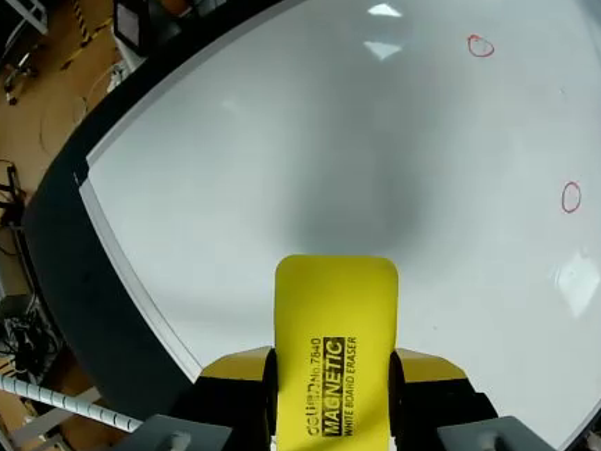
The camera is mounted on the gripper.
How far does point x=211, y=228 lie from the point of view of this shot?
about 8.3 in

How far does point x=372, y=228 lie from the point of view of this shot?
about 7.9 in

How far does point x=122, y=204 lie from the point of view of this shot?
about 8.7 in

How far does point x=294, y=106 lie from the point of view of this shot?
about 8.4 in

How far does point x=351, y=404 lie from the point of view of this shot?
about 3.5 in

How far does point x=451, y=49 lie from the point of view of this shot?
about 8.1 in

